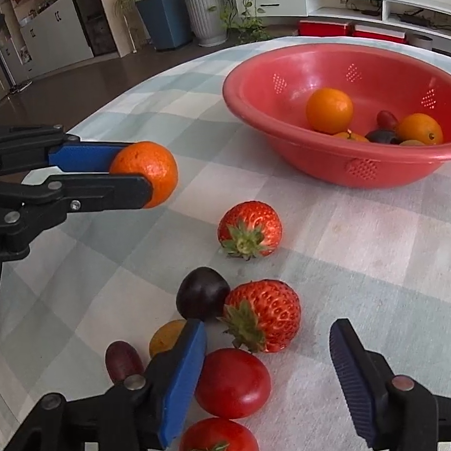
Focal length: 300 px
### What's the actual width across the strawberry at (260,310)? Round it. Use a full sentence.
Edge to edge, the strawberry at (260,310) spans 3 cm.

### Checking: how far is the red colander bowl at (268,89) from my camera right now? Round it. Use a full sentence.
The red colander bowl at (268,89) has a depth from the camera of 23 cm.

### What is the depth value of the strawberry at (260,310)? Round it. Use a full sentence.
The estimated depth of the strawberry at (260,310) from the camera is 12 cm.

